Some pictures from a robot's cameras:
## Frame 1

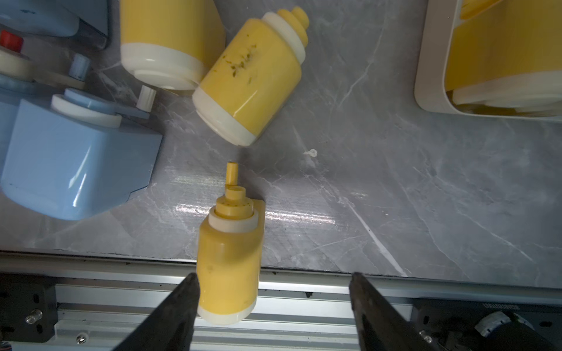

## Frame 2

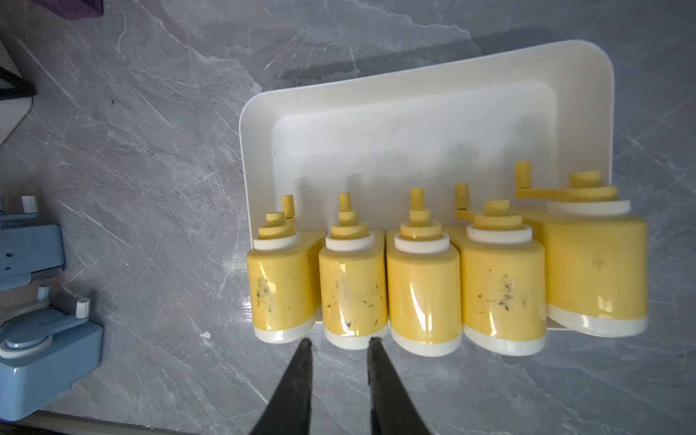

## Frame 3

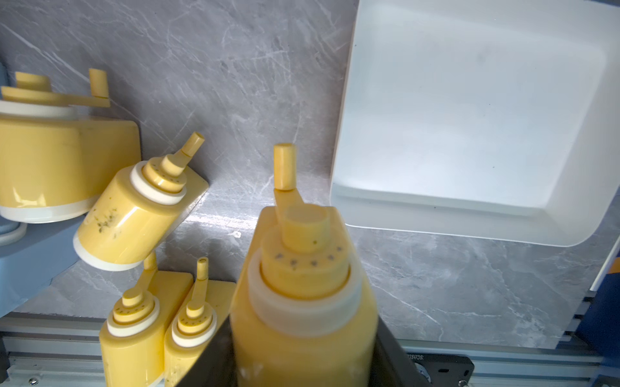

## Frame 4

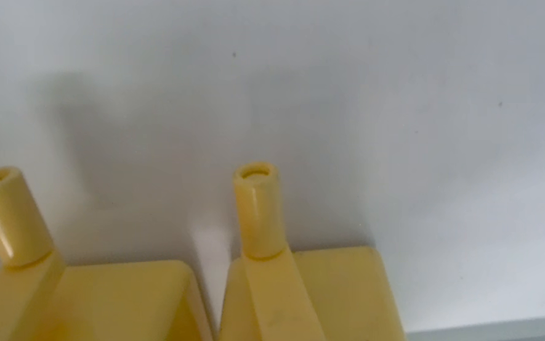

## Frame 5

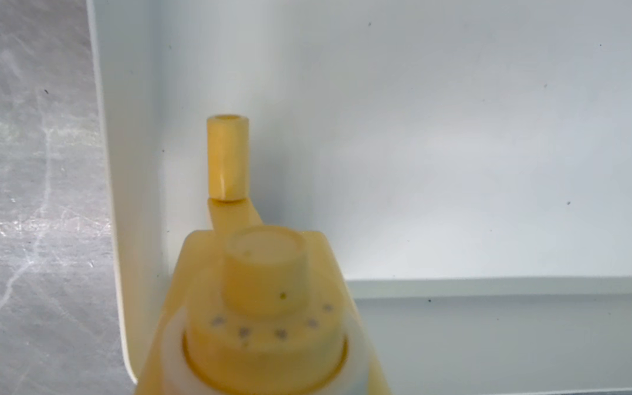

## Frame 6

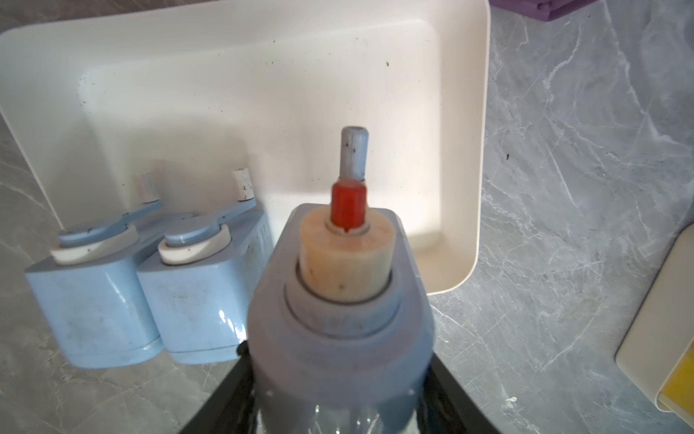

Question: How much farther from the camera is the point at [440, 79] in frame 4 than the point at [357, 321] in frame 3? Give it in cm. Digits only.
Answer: 4

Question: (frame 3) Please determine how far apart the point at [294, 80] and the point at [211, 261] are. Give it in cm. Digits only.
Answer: 20

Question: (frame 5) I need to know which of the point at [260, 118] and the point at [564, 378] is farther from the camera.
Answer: point at [564, 378]

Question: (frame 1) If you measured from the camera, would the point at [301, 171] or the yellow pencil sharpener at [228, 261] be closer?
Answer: yellow pencil sharpener at [228, 261]

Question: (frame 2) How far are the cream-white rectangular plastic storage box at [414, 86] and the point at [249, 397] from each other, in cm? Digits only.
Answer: 35

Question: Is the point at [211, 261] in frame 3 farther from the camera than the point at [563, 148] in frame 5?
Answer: yep

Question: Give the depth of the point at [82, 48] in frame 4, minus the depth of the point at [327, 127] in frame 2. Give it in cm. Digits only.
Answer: -13

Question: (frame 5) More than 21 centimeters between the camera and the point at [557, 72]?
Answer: nope

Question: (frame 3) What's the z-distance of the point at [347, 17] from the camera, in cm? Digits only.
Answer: 19

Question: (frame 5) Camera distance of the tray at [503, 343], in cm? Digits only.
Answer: 19

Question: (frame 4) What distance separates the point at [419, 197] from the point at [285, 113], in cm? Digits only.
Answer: 5

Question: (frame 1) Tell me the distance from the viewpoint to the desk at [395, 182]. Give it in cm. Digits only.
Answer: 21

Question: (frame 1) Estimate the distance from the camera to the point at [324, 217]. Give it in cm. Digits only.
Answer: 21

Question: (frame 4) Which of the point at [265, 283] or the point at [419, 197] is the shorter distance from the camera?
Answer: point at [265, 283]

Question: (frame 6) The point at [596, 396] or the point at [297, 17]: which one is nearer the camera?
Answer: point at [297, 17]

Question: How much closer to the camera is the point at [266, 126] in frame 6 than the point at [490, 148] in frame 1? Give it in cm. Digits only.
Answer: 3

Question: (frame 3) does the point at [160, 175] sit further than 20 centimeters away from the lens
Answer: nope

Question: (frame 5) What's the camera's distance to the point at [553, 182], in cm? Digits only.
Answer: 18

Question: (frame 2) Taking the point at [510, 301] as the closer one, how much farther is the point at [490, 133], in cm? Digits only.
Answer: 7

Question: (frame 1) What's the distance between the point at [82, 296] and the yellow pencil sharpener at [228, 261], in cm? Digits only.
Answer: 22

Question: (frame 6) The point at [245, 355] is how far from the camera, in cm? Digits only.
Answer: 8

